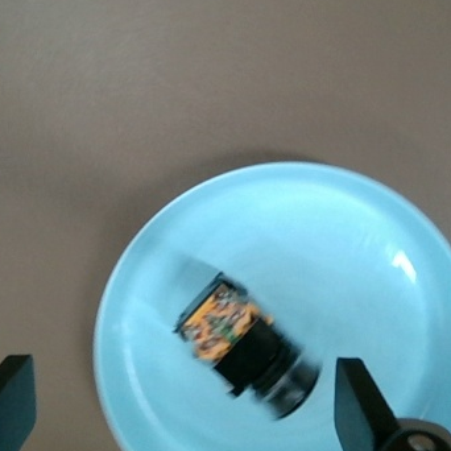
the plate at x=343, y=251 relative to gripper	right by 2.9 in; up by 0.9 in; forward by 3.8 in
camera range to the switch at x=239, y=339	9.2 in
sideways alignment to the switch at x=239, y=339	right by 0.8 in
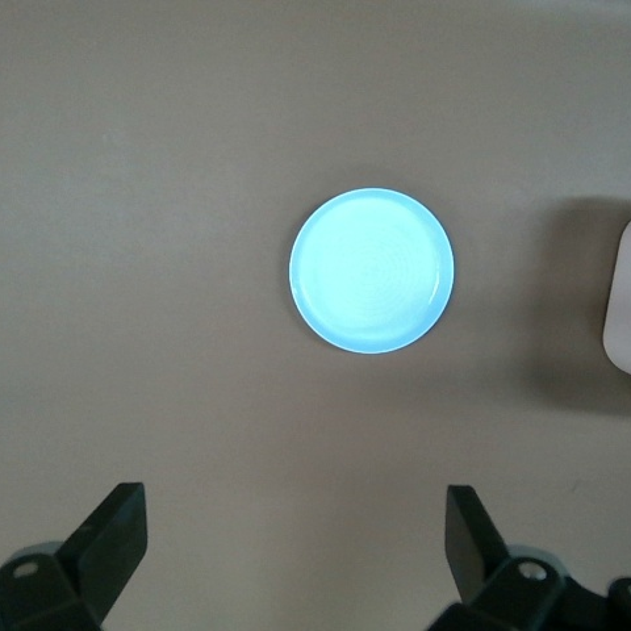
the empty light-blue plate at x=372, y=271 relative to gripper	right by 2.4 in; up by 3.2 in; forward by 17.1 in
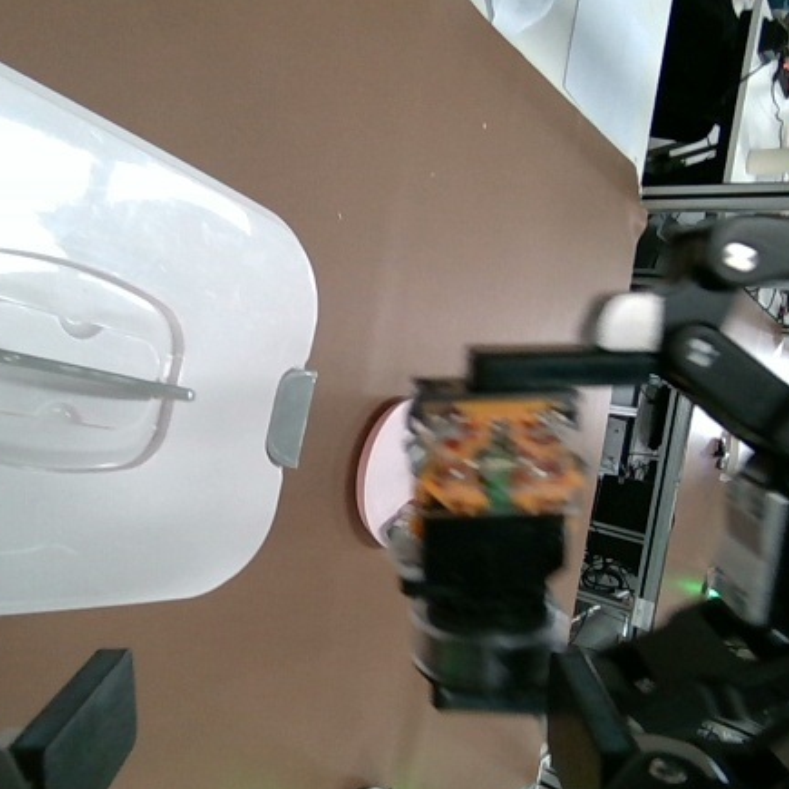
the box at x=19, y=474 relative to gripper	left by 6.2 in; up by 1.0 in; forward by 6.3 in
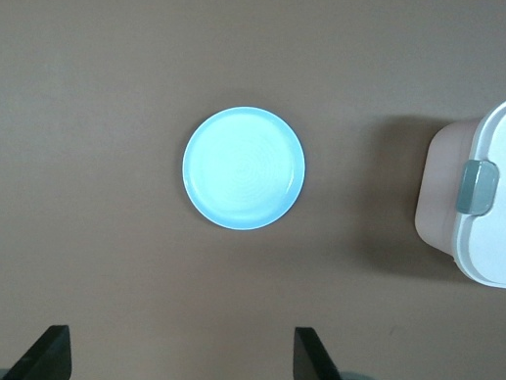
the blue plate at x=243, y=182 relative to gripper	right by 2.7 in; up by 2.3 in; forward by 17.1 in
